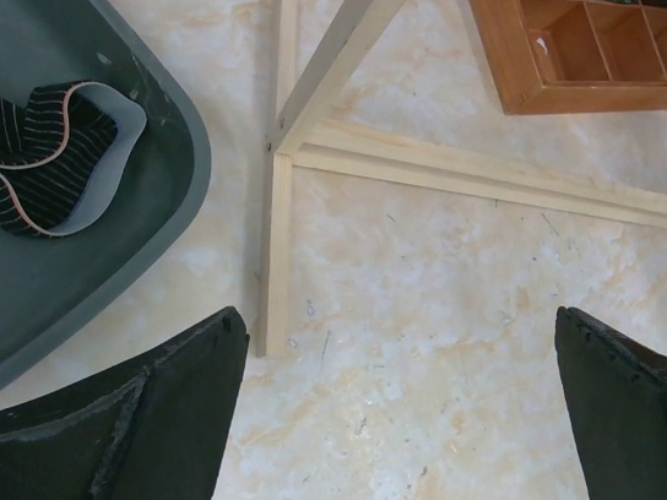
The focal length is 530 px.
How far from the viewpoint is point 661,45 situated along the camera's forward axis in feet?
1.792

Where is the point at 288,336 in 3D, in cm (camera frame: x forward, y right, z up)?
(33.5, -2.7, -5.4)

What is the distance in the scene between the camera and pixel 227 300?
330 mm

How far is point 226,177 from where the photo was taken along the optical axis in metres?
0.350

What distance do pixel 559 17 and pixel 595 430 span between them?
1.556ft

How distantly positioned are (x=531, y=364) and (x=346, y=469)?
166 mm

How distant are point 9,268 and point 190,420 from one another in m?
0.227

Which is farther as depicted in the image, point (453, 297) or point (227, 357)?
point (453, 297)

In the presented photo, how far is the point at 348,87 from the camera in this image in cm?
40.1

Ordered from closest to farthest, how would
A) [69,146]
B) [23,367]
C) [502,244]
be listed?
[23,367], [69,146], [502,244]

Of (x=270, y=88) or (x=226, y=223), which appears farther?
(x=270, y=88)

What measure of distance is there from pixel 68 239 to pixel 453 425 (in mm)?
264

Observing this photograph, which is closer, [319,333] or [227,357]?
[227,357]

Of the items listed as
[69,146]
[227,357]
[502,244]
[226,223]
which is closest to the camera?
[227,357]

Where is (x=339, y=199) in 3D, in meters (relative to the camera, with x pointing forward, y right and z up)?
(0.374, 0.005, 0.035)

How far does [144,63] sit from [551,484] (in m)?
0.382

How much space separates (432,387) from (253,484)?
5.16 inches

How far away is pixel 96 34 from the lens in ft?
0.971

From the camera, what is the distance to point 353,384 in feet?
1.123

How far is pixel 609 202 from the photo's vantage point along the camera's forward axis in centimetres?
41.5

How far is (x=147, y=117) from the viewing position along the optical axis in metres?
0.310

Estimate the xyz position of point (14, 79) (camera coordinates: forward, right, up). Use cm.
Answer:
(31.7, -17.6, 9.5)

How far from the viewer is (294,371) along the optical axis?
332mm
